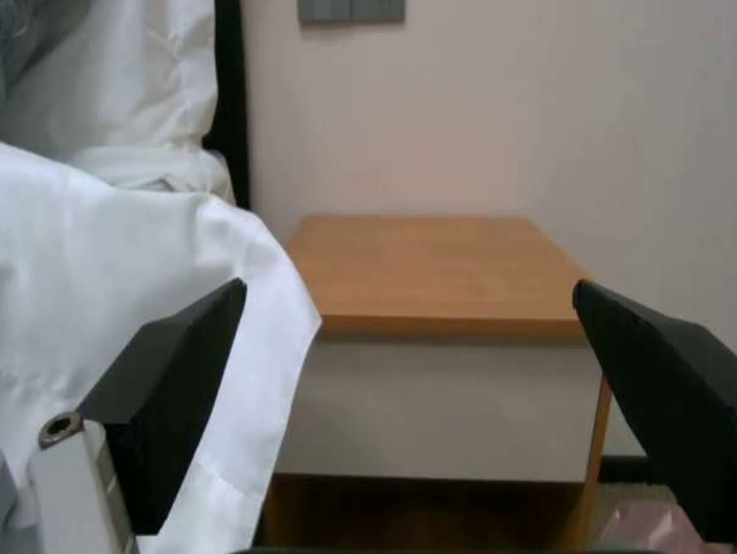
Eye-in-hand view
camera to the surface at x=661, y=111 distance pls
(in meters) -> Roughly 0.653 metres
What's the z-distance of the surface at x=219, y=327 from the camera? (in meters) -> Roughly 0.100 metres
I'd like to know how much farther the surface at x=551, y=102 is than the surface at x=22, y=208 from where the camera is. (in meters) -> Roughly 0.520 metres
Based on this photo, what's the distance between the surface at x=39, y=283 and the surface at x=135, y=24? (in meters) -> Roughly 0.432 metres
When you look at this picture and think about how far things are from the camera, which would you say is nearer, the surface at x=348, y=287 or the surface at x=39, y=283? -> The surface at x=39, y=283
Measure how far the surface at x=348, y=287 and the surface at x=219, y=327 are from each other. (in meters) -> Roughly 0.344 metres
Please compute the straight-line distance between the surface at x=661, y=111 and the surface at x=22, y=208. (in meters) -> Roughly 0.818 metres
